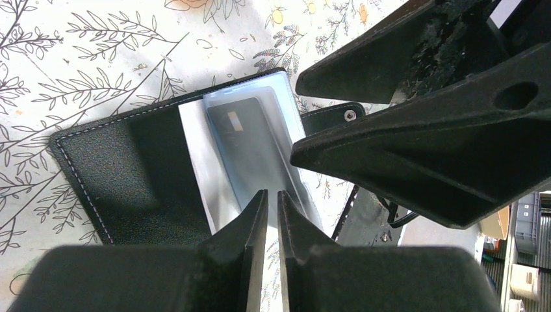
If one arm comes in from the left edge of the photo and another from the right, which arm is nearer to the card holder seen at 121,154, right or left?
Left

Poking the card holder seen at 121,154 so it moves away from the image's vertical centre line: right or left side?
Right

